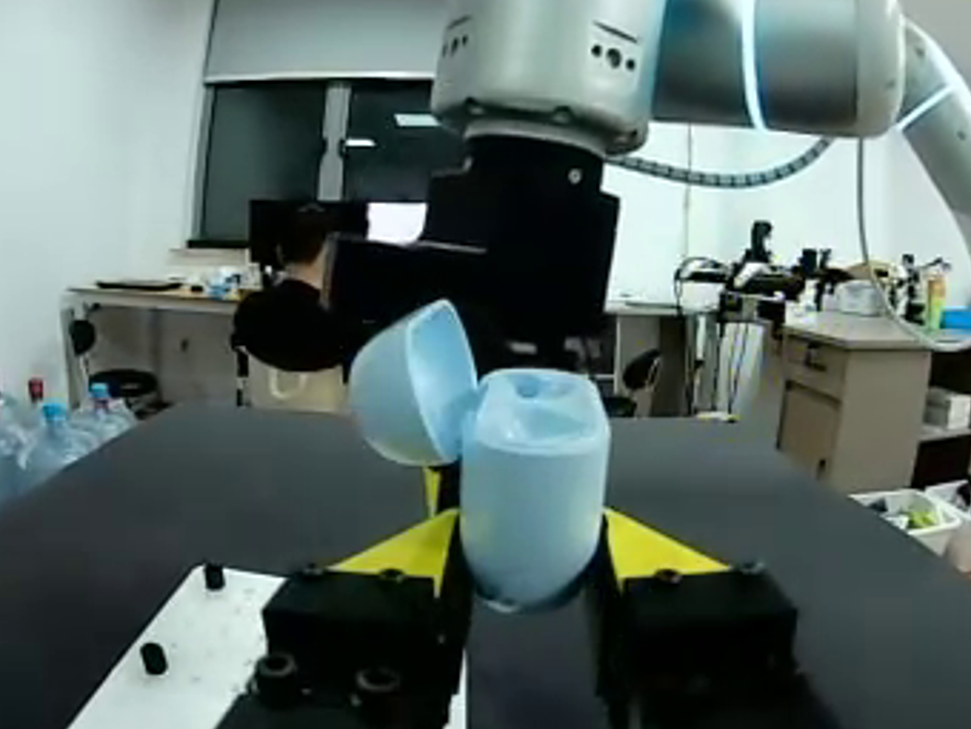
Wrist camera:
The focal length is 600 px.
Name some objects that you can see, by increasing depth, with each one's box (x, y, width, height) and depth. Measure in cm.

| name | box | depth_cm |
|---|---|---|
| plastic water bottle | [23, 400, 74, 89] | 122.1 |
| plastic water bottle | [74, 383, 60, 60] | 142.7 |
| white storage bin | [854, 489, 108, 66] | 148.1 |

